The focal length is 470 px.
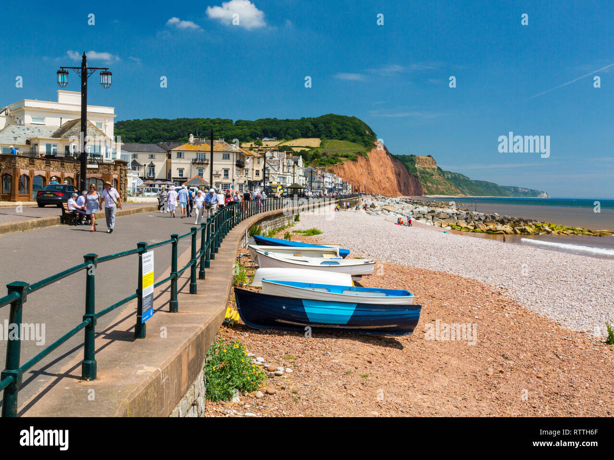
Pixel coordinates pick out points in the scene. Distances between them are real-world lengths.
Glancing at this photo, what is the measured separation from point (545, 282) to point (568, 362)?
30.8ft

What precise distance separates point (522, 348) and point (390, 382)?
4.51 metres

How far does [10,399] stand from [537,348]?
34.6ft

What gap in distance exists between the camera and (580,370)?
366 inches

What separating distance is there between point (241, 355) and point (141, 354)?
253cm

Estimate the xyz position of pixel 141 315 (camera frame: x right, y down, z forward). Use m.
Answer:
(-1.70, 0.88, 4.81)

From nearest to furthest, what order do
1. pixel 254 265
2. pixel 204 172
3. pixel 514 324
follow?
pixel 514 324 → pixel 254 265 → pixel 204 172

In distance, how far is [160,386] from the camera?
3.91 m

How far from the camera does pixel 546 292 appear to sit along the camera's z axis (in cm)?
1647

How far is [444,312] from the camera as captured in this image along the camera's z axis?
12.9 m

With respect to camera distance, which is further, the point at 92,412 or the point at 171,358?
the point at 171,358

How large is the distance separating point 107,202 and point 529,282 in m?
15.9

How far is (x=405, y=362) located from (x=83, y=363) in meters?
6.48

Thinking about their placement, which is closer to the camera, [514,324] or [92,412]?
[92,412]

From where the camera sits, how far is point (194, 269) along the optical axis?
7272 millimetres

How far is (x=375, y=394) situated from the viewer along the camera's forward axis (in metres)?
6.88

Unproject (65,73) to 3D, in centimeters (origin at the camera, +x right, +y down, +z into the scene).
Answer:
(-954, -618, 1853)

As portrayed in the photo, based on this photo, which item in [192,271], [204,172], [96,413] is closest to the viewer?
[96,413]

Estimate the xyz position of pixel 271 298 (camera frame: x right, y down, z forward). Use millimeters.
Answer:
(-680, 1302, 8956)

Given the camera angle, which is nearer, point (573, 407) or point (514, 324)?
point (573, 407)

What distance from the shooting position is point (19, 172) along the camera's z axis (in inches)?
1240

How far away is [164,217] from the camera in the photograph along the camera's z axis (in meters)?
25.7

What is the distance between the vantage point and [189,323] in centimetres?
559
